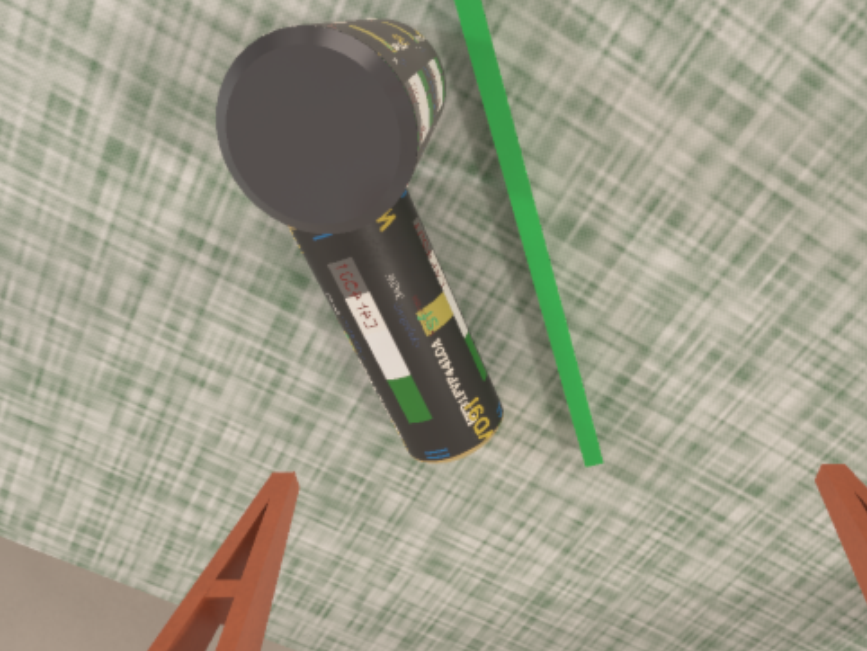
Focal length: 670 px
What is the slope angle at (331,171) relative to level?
about 0°

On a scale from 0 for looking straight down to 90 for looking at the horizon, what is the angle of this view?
about 25°

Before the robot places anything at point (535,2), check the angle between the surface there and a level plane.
about 0°

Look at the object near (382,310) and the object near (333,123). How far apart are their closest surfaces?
about 0.2 inches

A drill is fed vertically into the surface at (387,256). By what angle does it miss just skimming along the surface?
about 61°

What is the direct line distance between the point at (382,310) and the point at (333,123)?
about 4.7 inches

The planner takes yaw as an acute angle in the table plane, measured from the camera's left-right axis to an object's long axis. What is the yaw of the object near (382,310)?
about 67°

